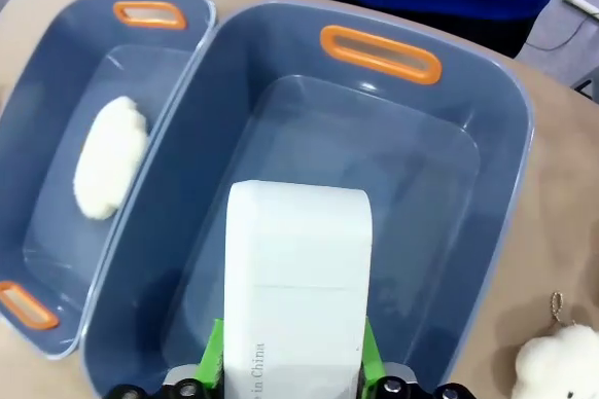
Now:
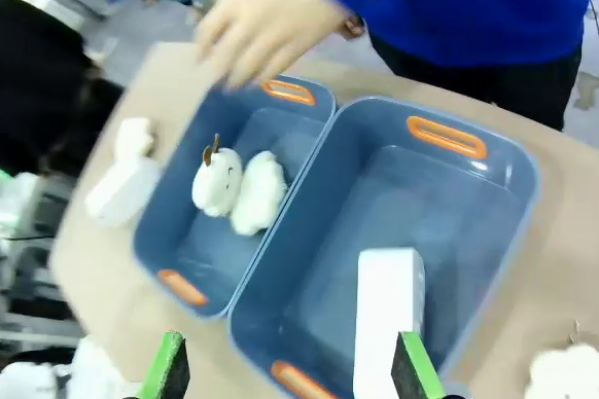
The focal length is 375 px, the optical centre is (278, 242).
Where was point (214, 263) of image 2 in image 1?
[66, 261]
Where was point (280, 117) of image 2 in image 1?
[140, 55]
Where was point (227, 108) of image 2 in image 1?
[73, 50]
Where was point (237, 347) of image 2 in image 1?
[96, 391]
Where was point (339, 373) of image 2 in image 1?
out of view
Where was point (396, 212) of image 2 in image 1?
[307, 165]
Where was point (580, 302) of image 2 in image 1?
[563, 270]
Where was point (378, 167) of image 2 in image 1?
[275, 105]
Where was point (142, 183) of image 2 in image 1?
out of view
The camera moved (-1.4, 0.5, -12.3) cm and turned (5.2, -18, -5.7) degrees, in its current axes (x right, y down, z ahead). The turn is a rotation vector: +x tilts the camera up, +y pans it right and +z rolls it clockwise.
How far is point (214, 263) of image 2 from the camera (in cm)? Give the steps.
In image 1: (66, 261)
Lens distortion: too large to triangulate
Depth by eye ≈ 49.9 cm
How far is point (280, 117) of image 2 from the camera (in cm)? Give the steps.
In image 1: (140, 55)
Lens distortion: too large to triangulate
Depth by eye ≈ 49.4 cm
